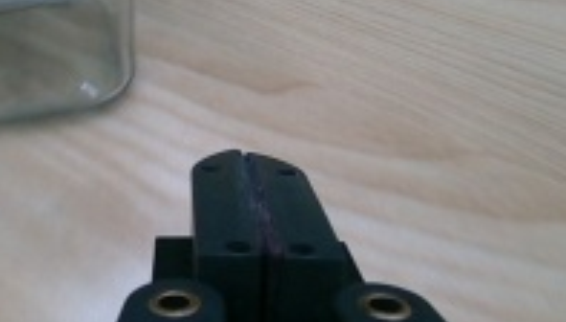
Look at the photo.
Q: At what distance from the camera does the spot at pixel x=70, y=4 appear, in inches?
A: 6.2 inches
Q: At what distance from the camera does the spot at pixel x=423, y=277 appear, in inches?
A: 6.3 inches
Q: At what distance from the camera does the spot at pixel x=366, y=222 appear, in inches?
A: 6.6 inches
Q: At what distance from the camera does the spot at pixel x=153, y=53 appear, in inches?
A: 8.1 inches
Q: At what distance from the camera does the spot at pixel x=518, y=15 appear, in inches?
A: 9.8 inches
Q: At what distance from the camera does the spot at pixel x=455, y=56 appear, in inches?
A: 8.9 inches
